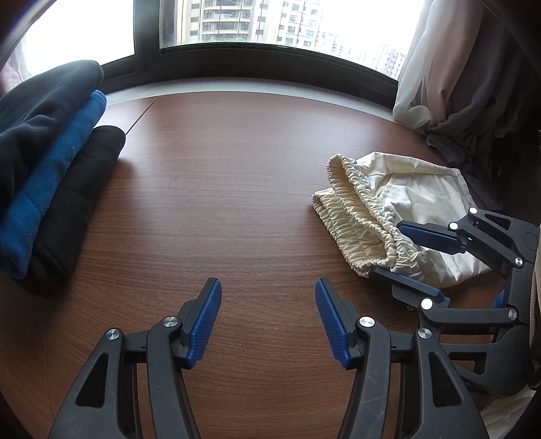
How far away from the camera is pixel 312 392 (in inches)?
4.22

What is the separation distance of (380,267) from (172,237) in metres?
0.160

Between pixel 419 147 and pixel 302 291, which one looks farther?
pixel 419 147

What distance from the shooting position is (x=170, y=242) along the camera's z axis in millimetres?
156

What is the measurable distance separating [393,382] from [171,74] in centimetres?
68.2

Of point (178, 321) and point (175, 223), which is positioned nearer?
point (178, 321)

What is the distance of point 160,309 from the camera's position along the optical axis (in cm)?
12.6

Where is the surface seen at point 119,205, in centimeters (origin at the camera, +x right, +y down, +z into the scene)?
(-14.7, -2.5, 16.8)

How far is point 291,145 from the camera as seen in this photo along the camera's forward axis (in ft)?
0.821

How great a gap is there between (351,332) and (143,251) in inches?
6.16

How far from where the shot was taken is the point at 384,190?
187 millimetres

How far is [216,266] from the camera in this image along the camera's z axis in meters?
0.151

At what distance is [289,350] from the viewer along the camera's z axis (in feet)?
0.406

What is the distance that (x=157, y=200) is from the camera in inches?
6.96

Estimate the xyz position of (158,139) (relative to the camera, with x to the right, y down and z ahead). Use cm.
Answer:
(-14.7, -12.1, 23.1)

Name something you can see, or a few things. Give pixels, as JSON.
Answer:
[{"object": "window sill", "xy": [257, 84]}]

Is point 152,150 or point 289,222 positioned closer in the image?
point 289,222

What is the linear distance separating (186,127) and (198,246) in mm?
194
